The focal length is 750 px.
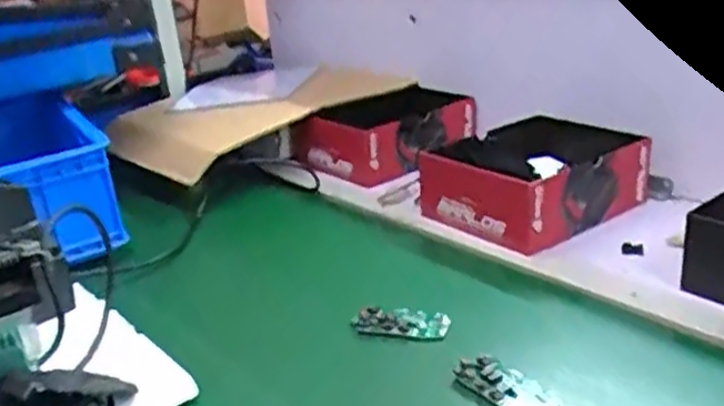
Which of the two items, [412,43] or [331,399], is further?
[412,43]

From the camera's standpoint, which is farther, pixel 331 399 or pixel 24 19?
pixel 24 19

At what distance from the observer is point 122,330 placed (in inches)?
29.87

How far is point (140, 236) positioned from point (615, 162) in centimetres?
61.1

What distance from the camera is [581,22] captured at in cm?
139.4

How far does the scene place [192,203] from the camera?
1.058 m

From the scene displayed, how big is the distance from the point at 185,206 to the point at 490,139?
0.437 metres

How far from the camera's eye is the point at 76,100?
1.307 metres

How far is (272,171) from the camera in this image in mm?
1109

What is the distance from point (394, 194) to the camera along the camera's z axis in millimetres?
1083

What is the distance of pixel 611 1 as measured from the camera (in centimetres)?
138.9

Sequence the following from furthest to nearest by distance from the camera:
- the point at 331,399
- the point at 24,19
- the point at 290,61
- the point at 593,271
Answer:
1. the point at 290,61
2. the point at 24,19
3. the point at 593,271
4. the point at 331,399

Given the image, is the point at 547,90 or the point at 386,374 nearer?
the point at 386,374

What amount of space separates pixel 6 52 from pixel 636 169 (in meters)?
0.837

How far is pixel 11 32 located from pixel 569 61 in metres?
0.966

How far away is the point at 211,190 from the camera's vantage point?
3.512ft

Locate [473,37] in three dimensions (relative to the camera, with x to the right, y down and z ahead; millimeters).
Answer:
(202, -301, 1353)

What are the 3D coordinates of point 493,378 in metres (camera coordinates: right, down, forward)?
(0.114, 0.153, 0.648)

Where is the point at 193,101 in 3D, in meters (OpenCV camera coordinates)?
(-0.308, -0.186, 1.369)

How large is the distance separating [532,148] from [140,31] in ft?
1.987

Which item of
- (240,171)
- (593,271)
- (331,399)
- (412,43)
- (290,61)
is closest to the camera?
(331,399)

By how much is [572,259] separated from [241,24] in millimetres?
1225

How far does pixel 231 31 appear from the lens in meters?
1.798
